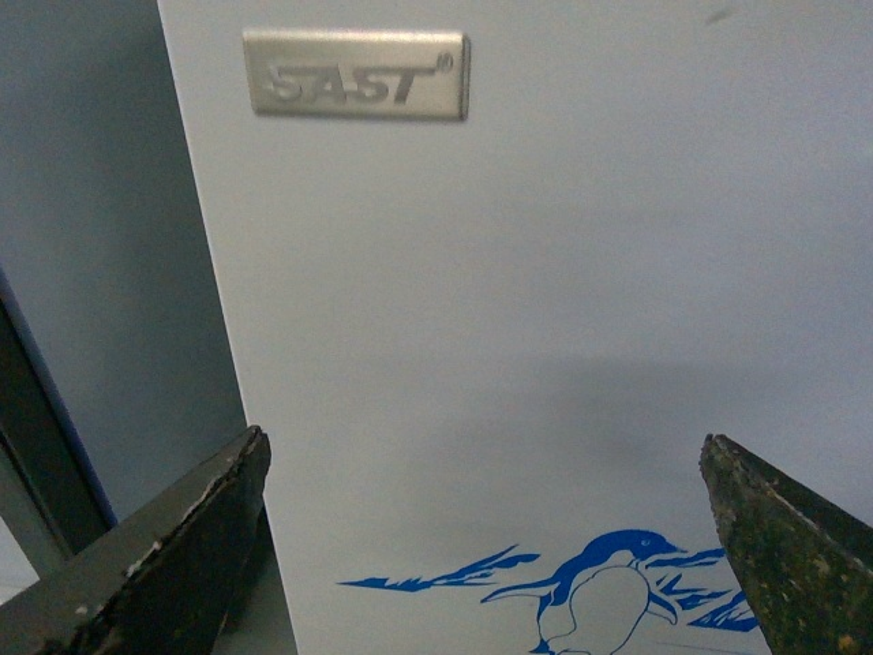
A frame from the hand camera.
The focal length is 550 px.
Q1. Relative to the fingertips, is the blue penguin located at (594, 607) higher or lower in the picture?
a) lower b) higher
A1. a)

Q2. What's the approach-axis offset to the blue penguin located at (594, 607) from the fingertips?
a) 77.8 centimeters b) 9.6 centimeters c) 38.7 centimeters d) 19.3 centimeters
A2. b)

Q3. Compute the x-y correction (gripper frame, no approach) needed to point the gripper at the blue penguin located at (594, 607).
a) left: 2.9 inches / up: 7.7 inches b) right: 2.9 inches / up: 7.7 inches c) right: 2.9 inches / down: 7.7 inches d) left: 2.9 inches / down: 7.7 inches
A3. c)

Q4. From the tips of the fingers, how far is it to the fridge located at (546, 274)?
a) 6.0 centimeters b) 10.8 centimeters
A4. b)

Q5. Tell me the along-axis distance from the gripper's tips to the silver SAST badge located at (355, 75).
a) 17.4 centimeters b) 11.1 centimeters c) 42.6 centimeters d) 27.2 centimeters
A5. b)

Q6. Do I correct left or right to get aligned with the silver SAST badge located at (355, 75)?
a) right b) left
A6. b)

